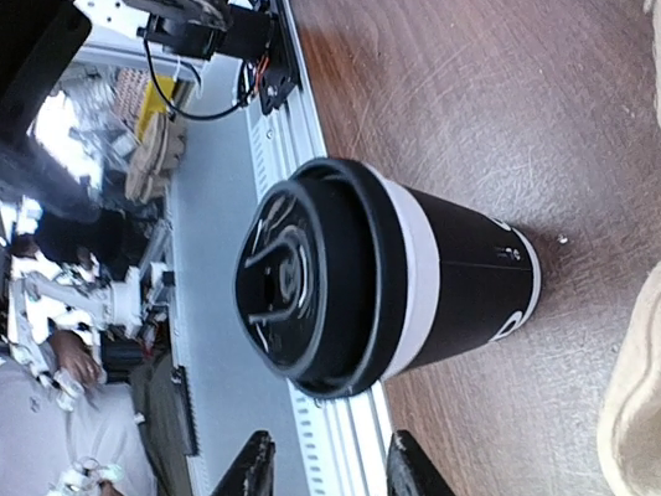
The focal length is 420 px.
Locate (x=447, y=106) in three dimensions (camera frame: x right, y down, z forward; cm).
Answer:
(7.3, -8.8, 24.5)

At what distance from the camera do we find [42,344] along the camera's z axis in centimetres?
86.4

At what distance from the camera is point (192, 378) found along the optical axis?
643 mm

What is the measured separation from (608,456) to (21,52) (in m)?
0.252

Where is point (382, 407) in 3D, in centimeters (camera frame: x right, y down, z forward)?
(3.7, 11.3, 28.2)

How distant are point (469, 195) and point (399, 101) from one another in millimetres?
94

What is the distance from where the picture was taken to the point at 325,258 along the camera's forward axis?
0.391 ft

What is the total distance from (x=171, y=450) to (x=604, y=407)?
0.865 m

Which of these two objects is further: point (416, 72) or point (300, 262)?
point (416, 72)

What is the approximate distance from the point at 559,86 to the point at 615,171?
54mm

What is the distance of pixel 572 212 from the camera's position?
178 millimetres

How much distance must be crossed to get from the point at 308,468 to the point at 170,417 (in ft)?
1.789

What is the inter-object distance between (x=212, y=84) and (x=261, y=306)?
0.587m

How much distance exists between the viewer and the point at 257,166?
0.467m

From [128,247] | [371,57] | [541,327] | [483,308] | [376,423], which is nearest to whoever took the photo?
[483,308]

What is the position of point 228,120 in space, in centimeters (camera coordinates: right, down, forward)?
(-14.2, -17.6, 55.7)

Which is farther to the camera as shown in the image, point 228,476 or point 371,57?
point 371,57

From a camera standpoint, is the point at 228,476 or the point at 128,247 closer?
the point at 228,476

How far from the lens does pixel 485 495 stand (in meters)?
0.204

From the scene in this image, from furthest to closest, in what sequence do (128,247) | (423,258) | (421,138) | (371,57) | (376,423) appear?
(128,247) > (371,57) > (376,423) > (421,138) > (423,258)

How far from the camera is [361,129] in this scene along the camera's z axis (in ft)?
1.044

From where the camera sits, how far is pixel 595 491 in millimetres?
151

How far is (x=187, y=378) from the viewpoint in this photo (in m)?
0.673
